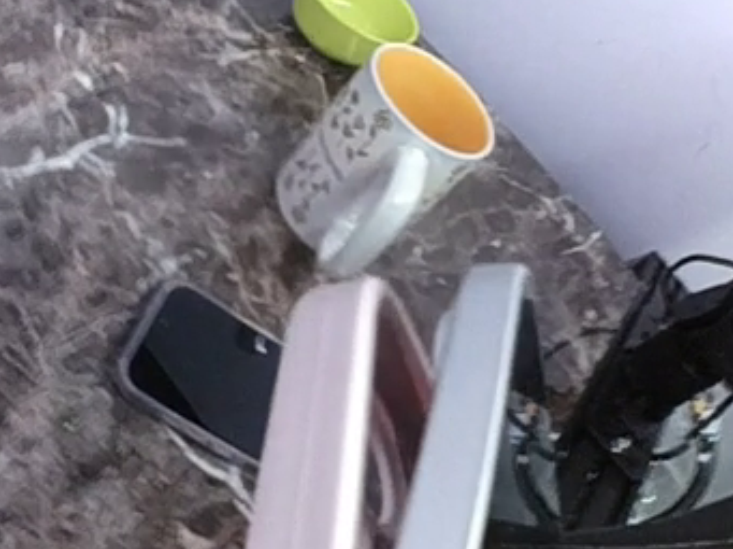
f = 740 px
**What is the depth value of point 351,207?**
About 422 millimetres

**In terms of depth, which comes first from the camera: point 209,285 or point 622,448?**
Point 209,285

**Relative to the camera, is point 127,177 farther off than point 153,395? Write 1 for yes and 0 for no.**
1

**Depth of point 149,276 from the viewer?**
About 385 millimetres

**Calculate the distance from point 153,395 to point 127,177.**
About 138 millimetres

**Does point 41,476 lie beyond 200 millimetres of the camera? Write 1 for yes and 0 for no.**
1

